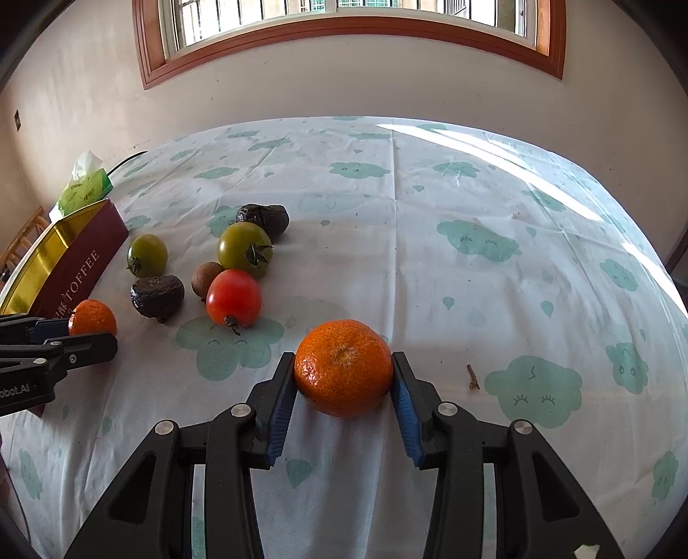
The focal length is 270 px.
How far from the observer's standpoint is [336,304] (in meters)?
0.153

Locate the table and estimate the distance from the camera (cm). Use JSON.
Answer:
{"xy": [473, 207], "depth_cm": 21.6}

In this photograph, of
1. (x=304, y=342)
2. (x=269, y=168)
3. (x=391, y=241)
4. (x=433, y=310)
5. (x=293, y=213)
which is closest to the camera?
(x=304, y=342)

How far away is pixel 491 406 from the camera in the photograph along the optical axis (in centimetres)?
10.8

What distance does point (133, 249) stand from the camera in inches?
6.08

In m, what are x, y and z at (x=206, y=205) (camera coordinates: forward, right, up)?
(0.235, -0.139, 0.089)

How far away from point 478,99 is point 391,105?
0.288 metres

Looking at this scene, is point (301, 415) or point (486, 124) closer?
point (301, 415)

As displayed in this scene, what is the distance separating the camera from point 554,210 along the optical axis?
222 mm

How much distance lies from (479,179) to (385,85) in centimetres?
61.6

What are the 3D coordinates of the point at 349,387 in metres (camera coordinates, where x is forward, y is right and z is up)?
(0.093, 0.003, -0.035)

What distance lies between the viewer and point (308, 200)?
0.226 meters

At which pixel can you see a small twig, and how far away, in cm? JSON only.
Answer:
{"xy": [474, 380], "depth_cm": 11.7}

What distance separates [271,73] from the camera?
0.612m

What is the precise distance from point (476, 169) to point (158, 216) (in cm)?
38.4

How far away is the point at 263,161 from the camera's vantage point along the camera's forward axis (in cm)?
30.1

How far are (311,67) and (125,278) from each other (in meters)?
0.804

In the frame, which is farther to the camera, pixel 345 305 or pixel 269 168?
pixel 269 168

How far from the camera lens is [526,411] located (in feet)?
0.335
